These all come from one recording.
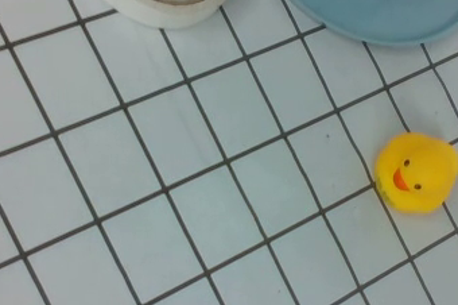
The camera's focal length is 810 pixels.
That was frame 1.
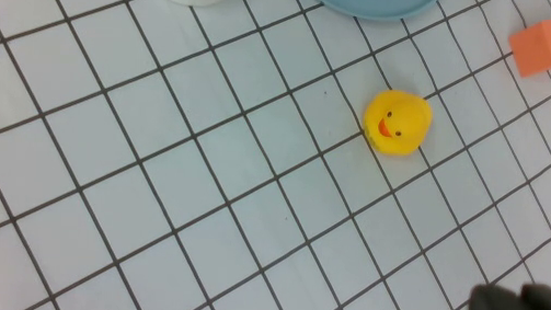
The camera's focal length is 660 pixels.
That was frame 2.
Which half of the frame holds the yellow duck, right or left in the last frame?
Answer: right
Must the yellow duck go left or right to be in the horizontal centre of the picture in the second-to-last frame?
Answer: left
